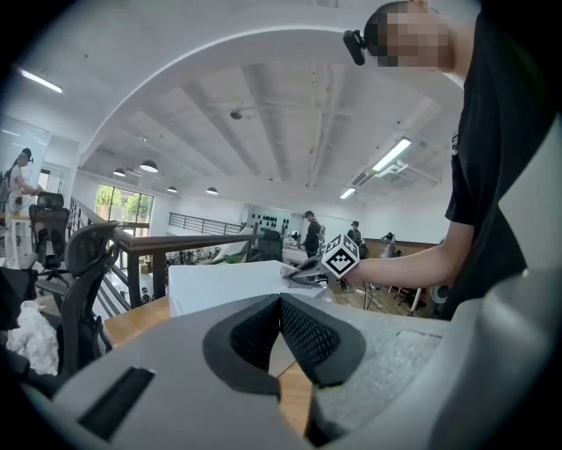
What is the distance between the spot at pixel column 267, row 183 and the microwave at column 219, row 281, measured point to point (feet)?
Around 18.6 feet, point to point.

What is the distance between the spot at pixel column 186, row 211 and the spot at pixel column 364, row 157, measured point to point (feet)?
Around 25.6 feet, point to point.

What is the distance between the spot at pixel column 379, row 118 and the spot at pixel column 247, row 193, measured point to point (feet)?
Around 17.1 feet, point to point.

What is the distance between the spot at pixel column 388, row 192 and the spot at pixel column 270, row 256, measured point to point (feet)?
Around 14.9 feet, point to point.

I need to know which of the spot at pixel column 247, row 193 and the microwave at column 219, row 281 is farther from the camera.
I'd go with the spot at pixel column 247, row 193.

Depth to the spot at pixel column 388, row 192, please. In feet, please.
The camera is 12.5 feet from the spot at pixel column 388, row 192.

